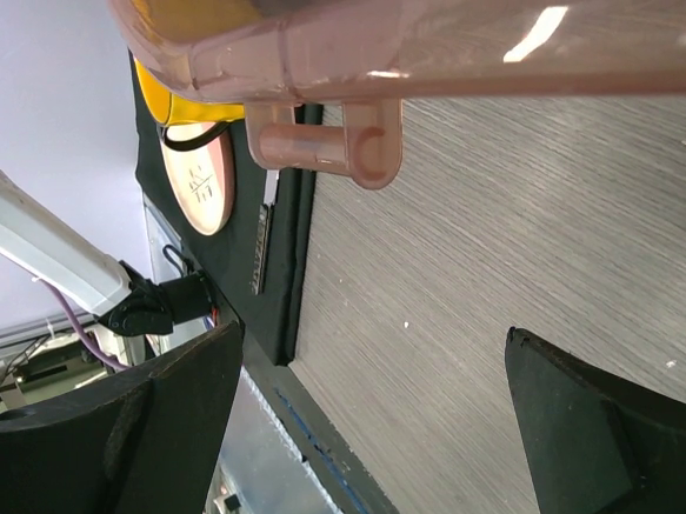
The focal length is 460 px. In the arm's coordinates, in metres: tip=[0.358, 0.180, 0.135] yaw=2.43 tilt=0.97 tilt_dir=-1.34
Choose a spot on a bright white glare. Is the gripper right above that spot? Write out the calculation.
Bright white glare: pixel (543, 34)
Going straight down, the gripper lands at: (562, 262)
Offset right in the picture ≈ 0.075 m, ignoring height (the point only appears left of the landing spot because of the viewpoint)
Offset up in the picture ≈ 0.077 m
Picture right, in the arm's axes = (cos(yaw), sin(yaw)) = (cos(2.43), sin(2.43)) = (-0.757, 0.653)
Picture up, in the arm's axes = (-sin(yaw), cos(yaw)) = (-0.653, -0.757)
Move = offset right × picture right + offset up × picture up = 0.075 × (-0.757, 0.653) + 0.077 × (-0.653, -0.757) = (-0.107, -0.009) m
Target = tip + move = (0.358, 0.180) + (-0.107, -0.009) = (0.251, 0.171) m
Distance to move = √((-0.107)² + (-0.009)²) = 0.107 m
Lined up (within 0.02 m)? 0.107 ≥ 0.02, so no
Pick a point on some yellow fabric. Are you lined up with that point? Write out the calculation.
Yellow fabric: pixel (171, 111)
Going straight down, the gripper lands at: (562, 262)
Offset right in the picture ≈ -0.265 m
Offset up in the picture ≈ 0.066 m
Picture right, in the arm's axes = (cos(yaw), sin(yaw)) = (cos(2.43), sin(2.43)) = (-0.757, 0.653)
Picture up, in the arm's axes = (-sin(yaw), cos(yaw)) = (-0.653, -0.757)
Move = offset right × picture right + offset up × picture up = -0.265 × (-0.757, 0.653) + 0.066 × (-0.653, -0.757) = (0.158, -0.223) m
Target = tip + move = (0.358, 0.180) + (0.158, -0.223) = (0.516, -0.043) m
Distance to move = √(0.158² + (-0.223)²) = 0.273 m
Lined up (within 0.02 m)? 0.273 ≥ 0.02, so no
